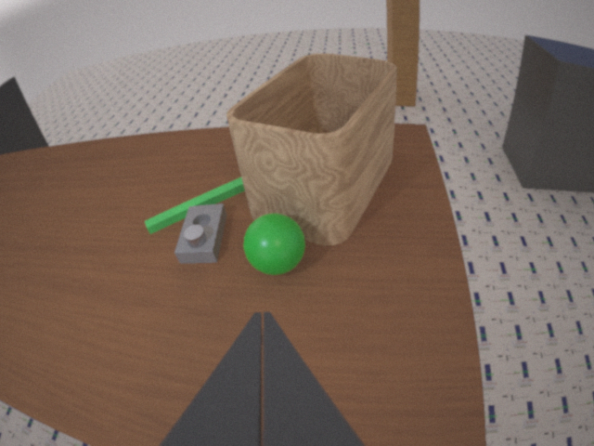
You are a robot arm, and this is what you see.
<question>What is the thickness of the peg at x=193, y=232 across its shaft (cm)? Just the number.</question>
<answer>2.4</answer>
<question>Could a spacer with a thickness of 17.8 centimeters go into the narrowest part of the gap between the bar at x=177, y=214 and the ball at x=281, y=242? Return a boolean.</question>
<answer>False</answer>
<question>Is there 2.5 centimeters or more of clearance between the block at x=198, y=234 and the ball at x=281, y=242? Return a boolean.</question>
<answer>True</answer>
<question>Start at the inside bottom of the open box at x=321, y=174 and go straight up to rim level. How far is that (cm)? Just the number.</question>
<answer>14.1</answer>
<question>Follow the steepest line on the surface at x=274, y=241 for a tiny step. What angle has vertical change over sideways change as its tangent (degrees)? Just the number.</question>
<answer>37</answer>
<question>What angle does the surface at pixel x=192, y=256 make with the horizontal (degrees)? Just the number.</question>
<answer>89</answer>
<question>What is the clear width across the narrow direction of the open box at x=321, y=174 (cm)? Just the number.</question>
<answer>12.9</answer>
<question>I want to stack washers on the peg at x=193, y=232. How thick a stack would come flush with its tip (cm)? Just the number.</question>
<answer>1.5</answer>
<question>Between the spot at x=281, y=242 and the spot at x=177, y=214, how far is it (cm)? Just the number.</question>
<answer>19.0</answer>
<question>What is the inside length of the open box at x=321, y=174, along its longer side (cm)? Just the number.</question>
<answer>21.0</answer>
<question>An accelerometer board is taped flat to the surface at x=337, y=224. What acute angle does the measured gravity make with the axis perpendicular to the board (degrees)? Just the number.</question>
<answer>90</answer>
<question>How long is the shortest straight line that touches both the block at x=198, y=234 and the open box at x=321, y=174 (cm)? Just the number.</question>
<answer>3.3</answer>
